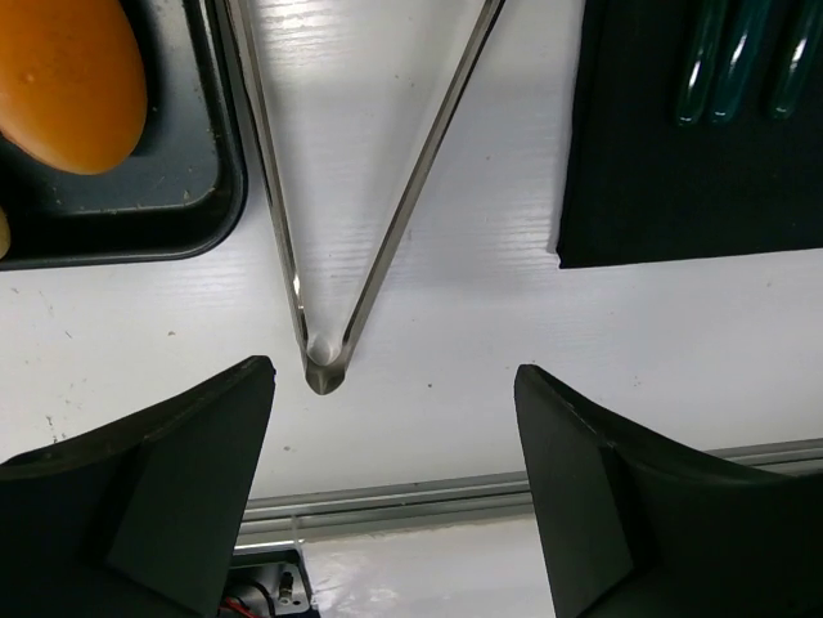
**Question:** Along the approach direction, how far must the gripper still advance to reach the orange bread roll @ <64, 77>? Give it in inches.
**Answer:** About 3.2 inches.

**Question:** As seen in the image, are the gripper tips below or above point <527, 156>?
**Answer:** The gripper tips appear below point <527, 156> in the image.

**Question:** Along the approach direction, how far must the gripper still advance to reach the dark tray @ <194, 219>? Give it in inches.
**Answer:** About 3.8 inches.

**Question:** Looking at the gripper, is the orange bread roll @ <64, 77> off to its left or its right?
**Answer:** My answer: left.

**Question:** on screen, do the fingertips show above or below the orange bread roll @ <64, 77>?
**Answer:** In the shot, the fingertips are below the orange bread roll @ <64, 77>.

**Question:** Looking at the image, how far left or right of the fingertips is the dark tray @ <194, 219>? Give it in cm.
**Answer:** Just about 9.3 centimeters left.

